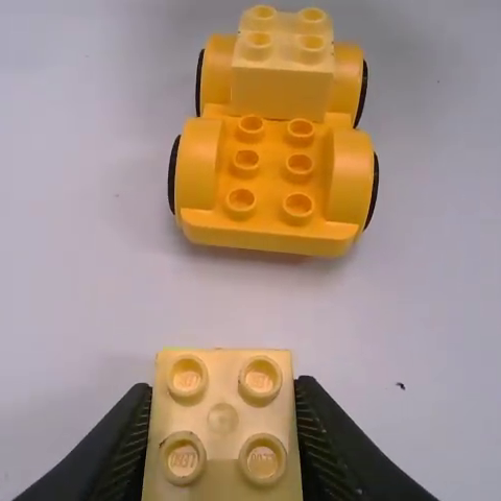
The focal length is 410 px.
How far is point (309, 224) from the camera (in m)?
0.11
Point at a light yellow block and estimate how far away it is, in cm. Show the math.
Location: (283, 73)
Edge pixels: (232, 59), (335, 66)
Span in pixels = √((335 - 232)² + (66 - 59)²) = 103 px
True span ≈ 3.2 cm
Depth = focal length × true span / span in pixels = 410 × 3.2 / 103 = 12.7 cm
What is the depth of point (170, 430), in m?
0.09
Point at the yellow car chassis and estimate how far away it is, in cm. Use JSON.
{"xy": [272, 233], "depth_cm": 11.4}
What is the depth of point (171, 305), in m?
0.12
